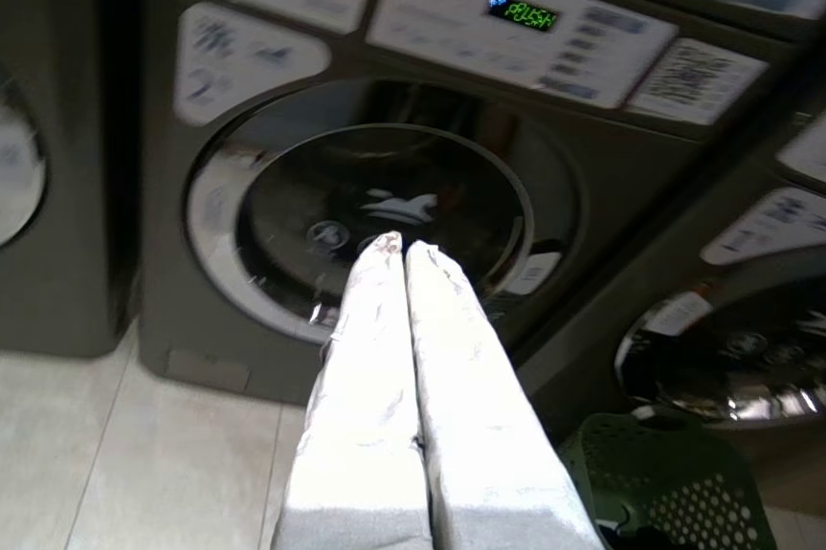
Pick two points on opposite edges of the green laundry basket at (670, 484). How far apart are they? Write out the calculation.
True size ~ 40.6 cm
Endpoints: (561, 448), (765, 515)
Size in the image = sqrt((765 - 561)**2 + (515 - 448)**2) = 215 px
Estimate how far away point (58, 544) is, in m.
1.099
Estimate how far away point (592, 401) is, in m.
1.202
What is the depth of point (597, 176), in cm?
78.1
